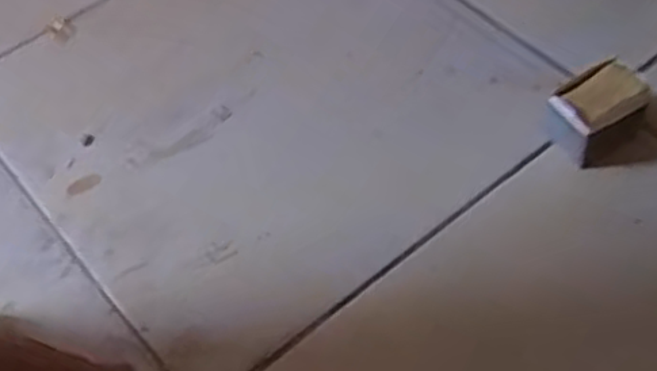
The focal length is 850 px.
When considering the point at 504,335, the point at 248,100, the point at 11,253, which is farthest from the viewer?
the point at 248,100

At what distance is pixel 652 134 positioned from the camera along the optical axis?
0.669m

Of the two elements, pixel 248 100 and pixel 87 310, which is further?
pixel 248 100

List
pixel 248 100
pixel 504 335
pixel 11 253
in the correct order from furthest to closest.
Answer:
pixel 248 100 > pixel 11 253 > pixel 504 335

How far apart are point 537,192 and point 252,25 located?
0.317 metres

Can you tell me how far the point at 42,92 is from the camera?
749 millimetres

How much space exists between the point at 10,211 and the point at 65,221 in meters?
0.045

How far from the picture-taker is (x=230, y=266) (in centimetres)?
62.4

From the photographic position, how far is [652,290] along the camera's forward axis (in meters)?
0.580

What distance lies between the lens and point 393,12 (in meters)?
0.778

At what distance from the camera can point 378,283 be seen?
607mm

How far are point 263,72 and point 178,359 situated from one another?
0.884 ft

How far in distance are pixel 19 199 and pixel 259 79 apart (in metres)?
0.214

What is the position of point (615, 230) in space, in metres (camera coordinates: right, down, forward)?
(0.210, 0.033, 0.607)

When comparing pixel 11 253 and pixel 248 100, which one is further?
pixel 248 100

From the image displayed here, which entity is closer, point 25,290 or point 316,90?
point 25,290

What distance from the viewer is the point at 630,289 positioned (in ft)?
1.914

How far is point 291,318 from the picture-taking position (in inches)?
23.43

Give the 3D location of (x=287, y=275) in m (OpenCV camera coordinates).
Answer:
(-0.029, 0.065, 0.616)

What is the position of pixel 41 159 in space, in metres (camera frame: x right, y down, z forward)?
(-0.231, -0.021, 0.702)

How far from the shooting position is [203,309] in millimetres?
604

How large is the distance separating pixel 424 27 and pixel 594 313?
1.016 ft

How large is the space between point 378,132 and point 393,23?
132mm
